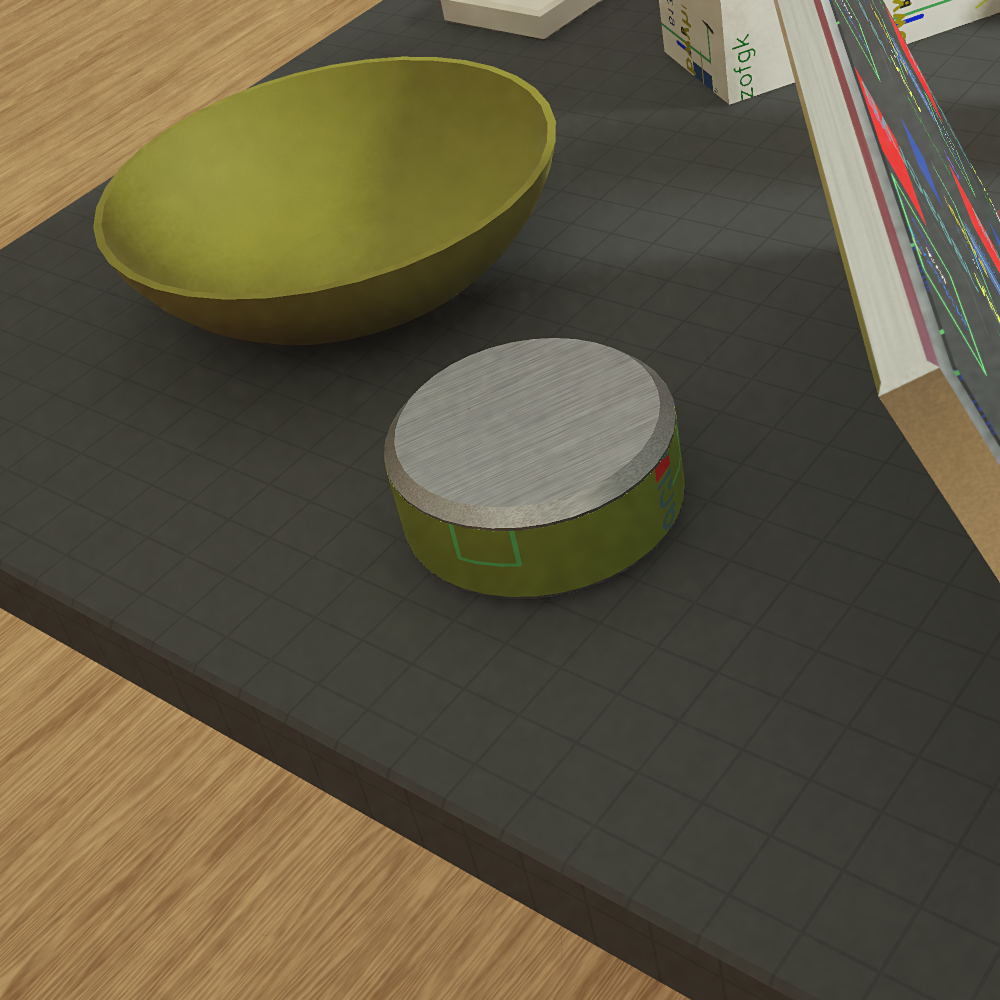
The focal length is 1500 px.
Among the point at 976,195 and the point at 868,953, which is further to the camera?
the point at 976,195

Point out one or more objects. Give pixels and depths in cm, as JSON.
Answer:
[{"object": "can", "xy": [536, 468], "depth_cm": 41.0}]

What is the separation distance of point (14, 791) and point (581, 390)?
1.18m

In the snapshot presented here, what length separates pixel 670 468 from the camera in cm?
41.8

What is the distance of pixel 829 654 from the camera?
388 mm

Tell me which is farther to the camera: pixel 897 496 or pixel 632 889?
pixel 897 496

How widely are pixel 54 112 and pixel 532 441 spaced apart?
8.167 feet

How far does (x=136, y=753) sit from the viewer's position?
1.47 m

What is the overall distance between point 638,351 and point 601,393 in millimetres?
77

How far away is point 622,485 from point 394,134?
25.8cm

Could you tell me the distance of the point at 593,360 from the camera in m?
0.44

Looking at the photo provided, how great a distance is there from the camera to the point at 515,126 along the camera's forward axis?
0.57 metres

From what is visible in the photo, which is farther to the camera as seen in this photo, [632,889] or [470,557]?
[470,557]

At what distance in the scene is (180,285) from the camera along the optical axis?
0.56m

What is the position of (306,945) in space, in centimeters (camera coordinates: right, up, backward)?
(-16.4, -37.7, -126.6)

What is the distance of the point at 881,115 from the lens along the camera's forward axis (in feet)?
0.86

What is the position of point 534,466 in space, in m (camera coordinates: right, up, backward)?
(0.009, 0.009, -0.411)

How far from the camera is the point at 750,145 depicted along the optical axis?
59.4 centimetres
